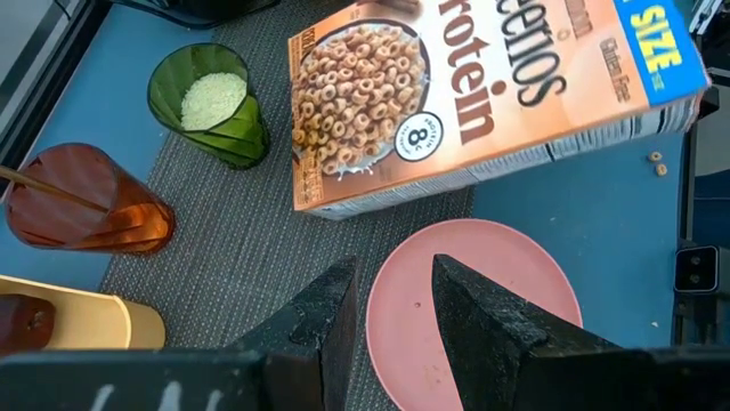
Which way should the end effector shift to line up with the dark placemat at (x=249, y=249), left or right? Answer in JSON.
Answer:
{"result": "left"}
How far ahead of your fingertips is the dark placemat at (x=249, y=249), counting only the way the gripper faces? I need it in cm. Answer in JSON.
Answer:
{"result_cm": 25.0}
